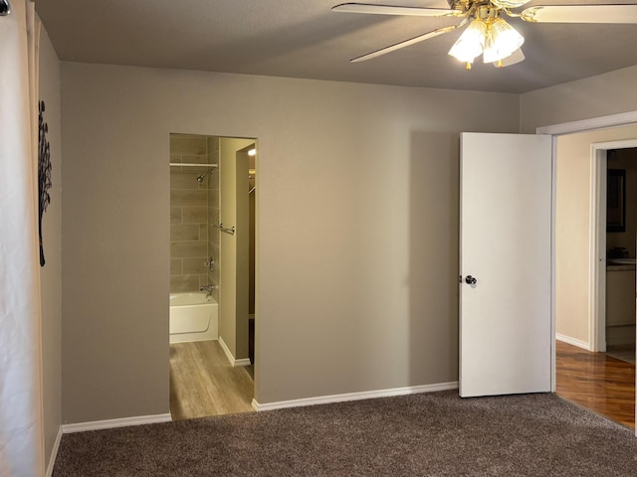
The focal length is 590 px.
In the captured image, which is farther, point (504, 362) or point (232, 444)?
point (504, 362)

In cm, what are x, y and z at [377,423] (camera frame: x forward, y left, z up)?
(385, -39, -122)

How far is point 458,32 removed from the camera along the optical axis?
3.04m

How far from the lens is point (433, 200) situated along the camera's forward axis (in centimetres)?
450

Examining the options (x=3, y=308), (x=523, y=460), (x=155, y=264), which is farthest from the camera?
(x=155, y=264)

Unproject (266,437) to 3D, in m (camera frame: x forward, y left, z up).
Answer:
(3.62, 0.32, -1.23)

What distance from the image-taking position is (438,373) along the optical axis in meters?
4.59

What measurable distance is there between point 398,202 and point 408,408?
150cm

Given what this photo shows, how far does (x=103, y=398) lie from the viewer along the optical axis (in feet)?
12.5

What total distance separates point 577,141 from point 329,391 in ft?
11.9

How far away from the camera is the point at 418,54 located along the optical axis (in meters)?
3.45

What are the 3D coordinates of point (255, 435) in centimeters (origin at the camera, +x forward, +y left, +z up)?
(365, 39, -123)

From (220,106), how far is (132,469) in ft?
7.56

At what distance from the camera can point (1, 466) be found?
1.74 m

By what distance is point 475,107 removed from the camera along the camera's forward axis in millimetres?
4578

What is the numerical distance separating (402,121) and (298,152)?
852 mm

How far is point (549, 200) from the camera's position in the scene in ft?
14.7

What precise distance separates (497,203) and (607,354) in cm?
242

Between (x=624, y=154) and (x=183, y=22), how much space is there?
17.5ft

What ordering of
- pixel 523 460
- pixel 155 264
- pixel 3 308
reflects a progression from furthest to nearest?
pixel 155 264 > pixel 523 460 > pixel 3 308

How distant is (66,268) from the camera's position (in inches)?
145

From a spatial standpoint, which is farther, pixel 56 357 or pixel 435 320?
pixel 435 320

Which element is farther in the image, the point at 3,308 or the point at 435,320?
the point at 435,320
